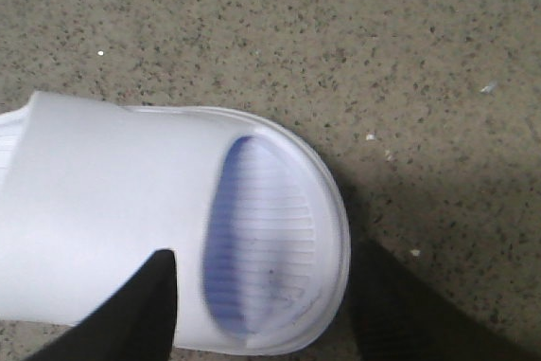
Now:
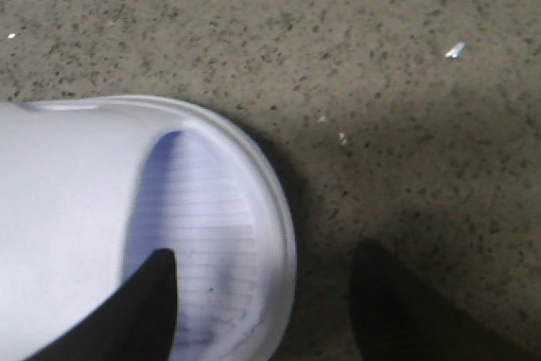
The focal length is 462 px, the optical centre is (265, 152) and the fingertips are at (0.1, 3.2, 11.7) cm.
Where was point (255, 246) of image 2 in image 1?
[314, 235]
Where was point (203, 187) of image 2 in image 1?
[270, 185]
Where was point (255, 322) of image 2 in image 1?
[312, 300]
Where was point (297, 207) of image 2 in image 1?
[348, 208]
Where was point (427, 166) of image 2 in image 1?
[464, 182]
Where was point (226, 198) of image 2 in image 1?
[289, 195]
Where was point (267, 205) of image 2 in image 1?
[326, 201]
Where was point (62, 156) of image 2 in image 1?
[155, 149]
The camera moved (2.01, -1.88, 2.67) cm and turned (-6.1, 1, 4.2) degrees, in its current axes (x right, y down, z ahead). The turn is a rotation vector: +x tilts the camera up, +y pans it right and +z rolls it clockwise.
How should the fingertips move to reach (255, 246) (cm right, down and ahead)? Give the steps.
Same point in image 1: (314, 235)
Lens distortion: small
Without the rotation = (314, 235) rotated by (6.1, -1, -4.2) degrees = (309, 181)
Disparity in y = 181 − 246 = -65 px
Pixels from centre = 181 − 152 = 29 px
Depth = (focal length × move down − pixels from centre × move ahead) ÷ disparity = (462 × (-1.88) − 29 × 2.67) ÷ (-65) = (-868.56 − 77.43) ÷ (-65) = -945.99 ÷ (-65) = 14.6 cm
Right of the camera = (x − centre x) × depth ÷ focal length = (255 − 265) × 14.6 ÷ 462 = -0.3 cm
Down from the camera = (y − centre y) × depth ÷ focal length = (246 − 152) × 14.6 ÷ 462 = 3.0 cm
Offset = (right, down, depth) − fingertips = (-0.3, 3.0, 14.6) − (0.1, 3.2, 11.7) = (-0.4, -0.2, 2.9) cm
Between the fingers? no
